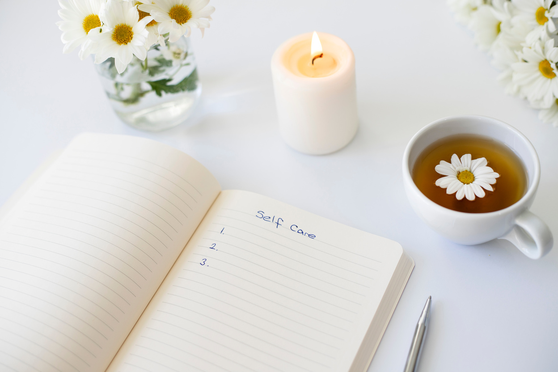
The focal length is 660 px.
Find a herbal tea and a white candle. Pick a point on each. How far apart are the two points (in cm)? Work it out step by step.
Herbal tea: pixel (467, 175), depth ~ 46.2 cm
White candle: pixel (315, 93), depth ~ 49.3 cm
Offset across the image ~ 12.1 cm
Depth offset = 49.3 - 46.2 = 3.1 cm
Total distance = sqrt(offset across the image**2 + depth offset**2) = sqrt(12.1**2 + 3.1**2) = 12.5 cm
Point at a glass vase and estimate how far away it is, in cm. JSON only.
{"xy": [154, 87], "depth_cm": 53.8}
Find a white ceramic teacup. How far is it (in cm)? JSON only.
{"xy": [488, 222], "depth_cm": 42.8}
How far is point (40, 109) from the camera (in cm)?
60.3
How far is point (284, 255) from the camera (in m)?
0.47
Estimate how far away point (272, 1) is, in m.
0.66
